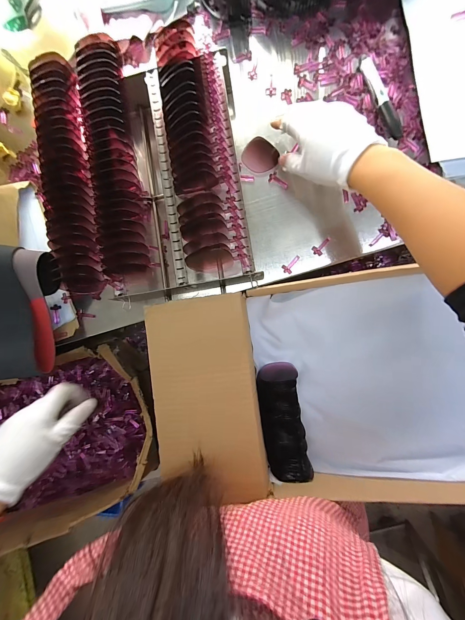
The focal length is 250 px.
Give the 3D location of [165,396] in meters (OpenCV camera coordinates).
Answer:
(-0.089, 0.116, 0.342)

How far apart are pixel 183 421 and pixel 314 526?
185 mm

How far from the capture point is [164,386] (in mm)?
342

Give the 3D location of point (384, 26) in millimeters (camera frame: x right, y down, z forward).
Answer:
(224, -419, 376)

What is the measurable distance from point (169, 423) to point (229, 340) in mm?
138

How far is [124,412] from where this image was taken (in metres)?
0.499

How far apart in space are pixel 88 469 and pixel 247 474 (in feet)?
1.229

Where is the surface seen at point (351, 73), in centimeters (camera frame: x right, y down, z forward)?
(17.4, -34.8, 37.5)

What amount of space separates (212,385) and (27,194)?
1.411ft

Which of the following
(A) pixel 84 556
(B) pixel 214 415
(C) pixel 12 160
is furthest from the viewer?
(C) pixel 12 160

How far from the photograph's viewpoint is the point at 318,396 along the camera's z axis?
0.390m

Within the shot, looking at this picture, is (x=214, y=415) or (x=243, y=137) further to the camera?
(x=243, y=137)

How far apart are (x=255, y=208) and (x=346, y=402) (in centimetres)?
32.4

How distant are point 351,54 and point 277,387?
0.504m

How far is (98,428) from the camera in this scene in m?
0.508

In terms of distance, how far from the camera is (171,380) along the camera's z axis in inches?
13.50

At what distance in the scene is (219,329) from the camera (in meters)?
0.335

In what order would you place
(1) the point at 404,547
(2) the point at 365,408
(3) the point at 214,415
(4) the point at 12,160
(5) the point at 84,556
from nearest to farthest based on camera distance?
1. (5) the point at 84,556
2. (3) the point at 214,415
3. (2) the point at 365,408
4. (4) the point at 12,160
5. (1) the point at 404,547

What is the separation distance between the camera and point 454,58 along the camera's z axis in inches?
13.78

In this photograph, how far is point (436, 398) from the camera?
1.106ft

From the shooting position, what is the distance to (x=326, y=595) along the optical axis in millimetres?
170

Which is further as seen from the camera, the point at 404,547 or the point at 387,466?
the point at 404,547
